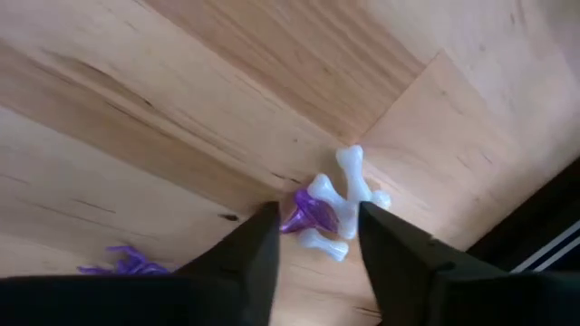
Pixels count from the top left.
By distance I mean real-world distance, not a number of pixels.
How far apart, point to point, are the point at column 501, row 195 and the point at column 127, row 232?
~6.4 in
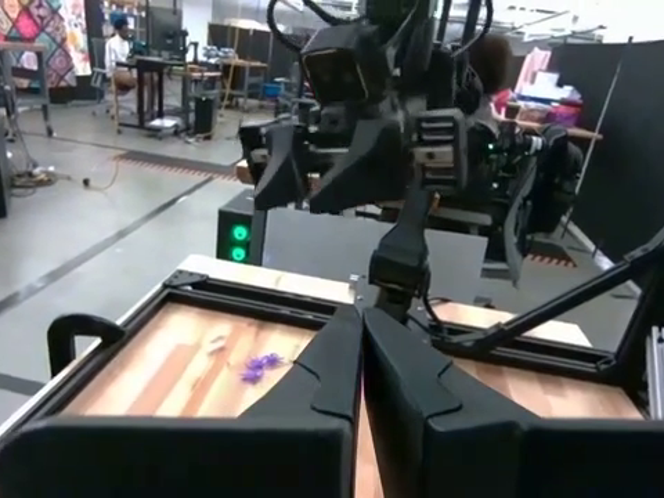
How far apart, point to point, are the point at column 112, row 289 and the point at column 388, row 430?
~102.8 in
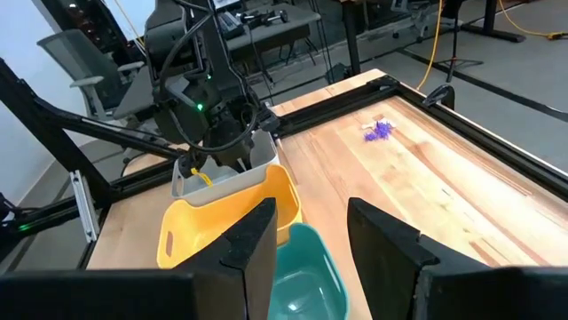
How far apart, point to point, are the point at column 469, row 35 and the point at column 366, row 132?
~120.5 in
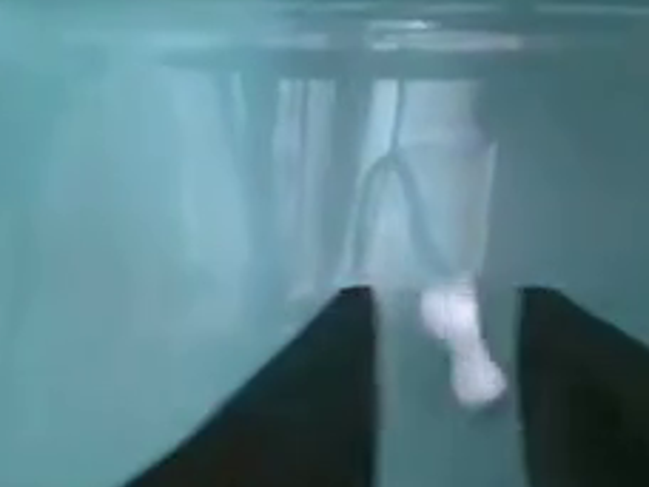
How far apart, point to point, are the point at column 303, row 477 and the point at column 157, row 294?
~4.6 in
